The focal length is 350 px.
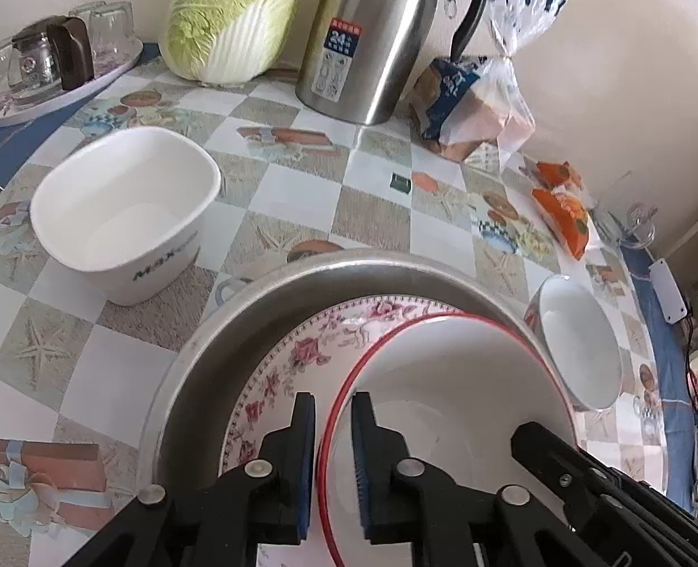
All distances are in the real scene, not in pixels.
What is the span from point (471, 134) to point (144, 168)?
0.32 meters

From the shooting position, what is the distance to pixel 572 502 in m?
0.09

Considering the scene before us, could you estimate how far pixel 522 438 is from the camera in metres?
0.13

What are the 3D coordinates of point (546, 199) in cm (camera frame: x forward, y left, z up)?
(37.9, -25.1, 11.1)

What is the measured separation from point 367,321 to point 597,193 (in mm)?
634

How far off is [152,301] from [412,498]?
0.628 ft

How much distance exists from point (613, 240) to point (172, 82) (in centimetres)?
68.7

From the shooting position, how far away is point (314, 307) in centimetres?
15.9

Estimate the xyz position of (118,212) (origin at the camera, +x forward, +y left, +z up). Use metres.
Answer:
(0.212, 0.171, 0.058)

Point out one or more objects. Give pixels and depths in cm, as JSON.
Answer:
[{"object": "square white bowl", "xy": [129, 221], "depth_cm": 21.3}, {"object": "checked tablecloth", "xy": [51, 356], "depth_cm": 14.9}]

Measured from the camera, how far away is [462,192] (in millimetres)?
356

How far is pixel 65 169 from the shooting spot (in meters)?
0.15

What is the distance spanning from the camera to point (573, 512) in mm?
81

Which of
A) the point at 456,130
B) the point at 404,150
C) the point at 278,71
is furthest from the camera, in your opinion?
the point at 278,71

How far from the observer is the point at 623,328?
347mm

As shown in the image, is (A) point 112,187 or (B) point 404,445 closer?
(B) point 404,445

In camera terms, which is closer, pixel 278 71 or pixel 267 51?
pixel 267 51

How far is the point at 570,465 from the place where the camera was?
3.88 inches
